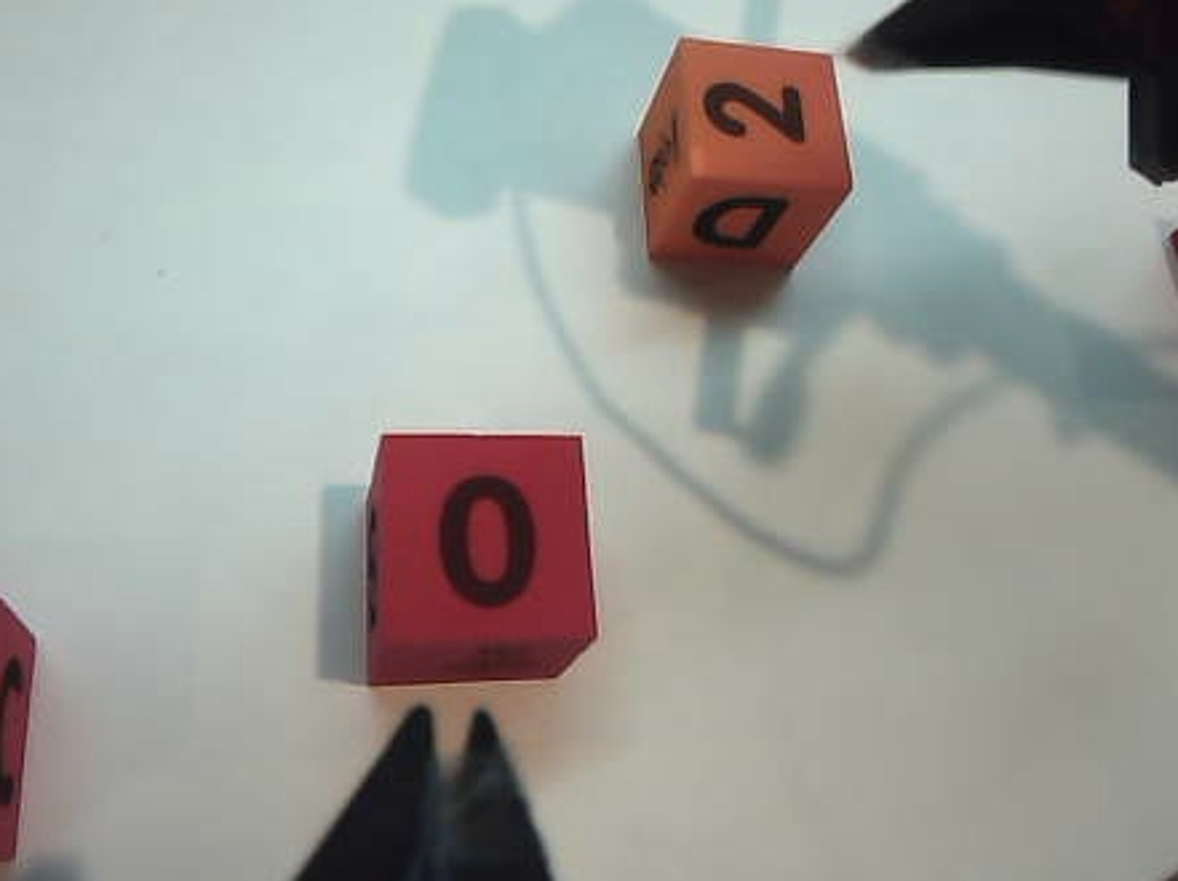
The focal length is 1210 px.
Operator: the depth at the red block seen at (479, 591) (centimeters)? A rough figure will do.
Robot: 28
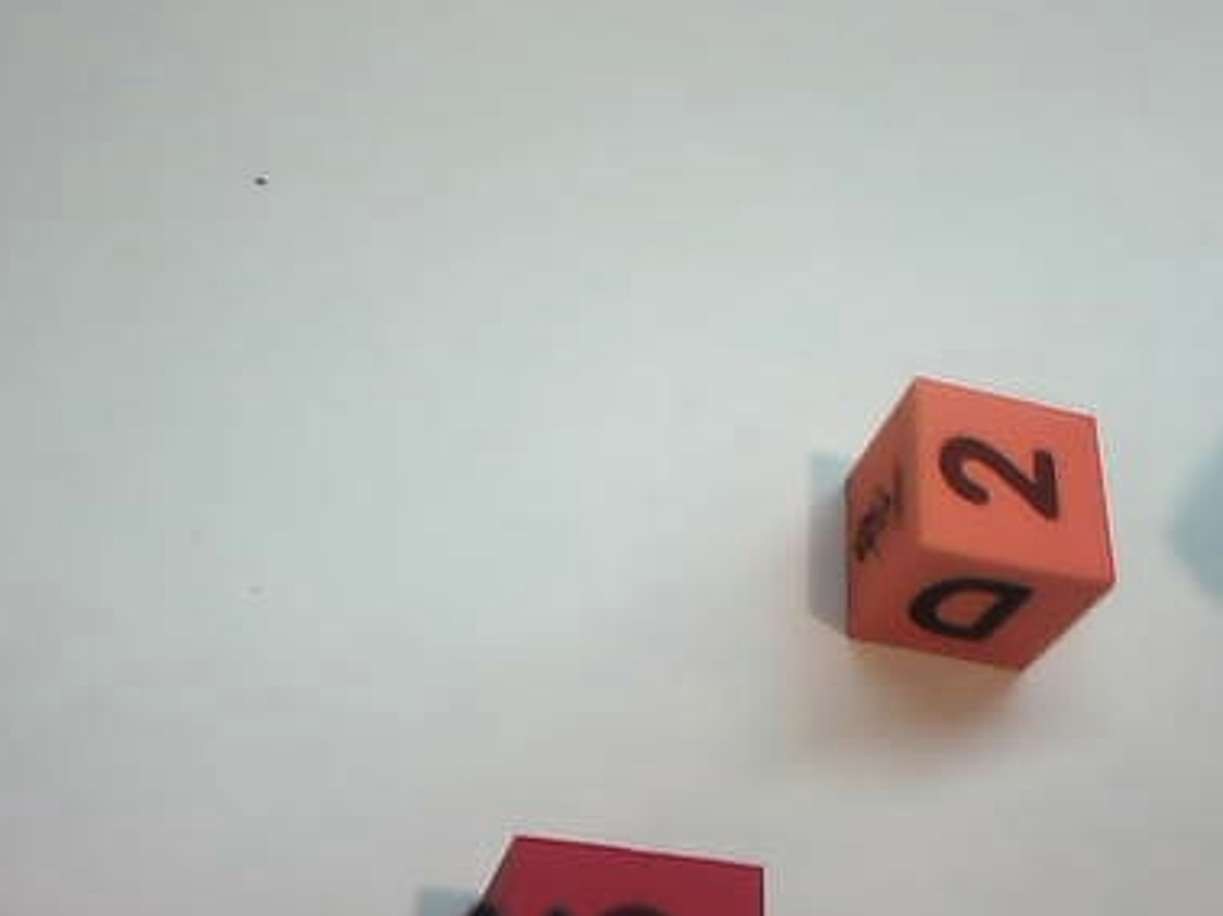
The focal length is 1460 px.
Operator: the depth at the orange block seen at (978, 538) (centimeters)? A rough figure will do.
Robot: 35
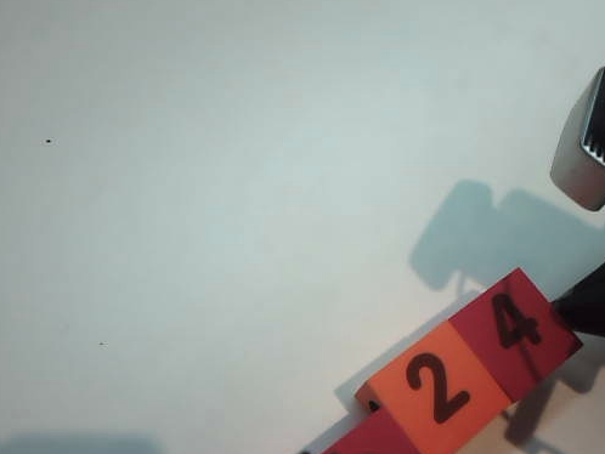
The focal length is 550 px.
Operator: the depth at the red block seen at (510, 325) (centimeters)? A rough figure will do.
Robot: 28
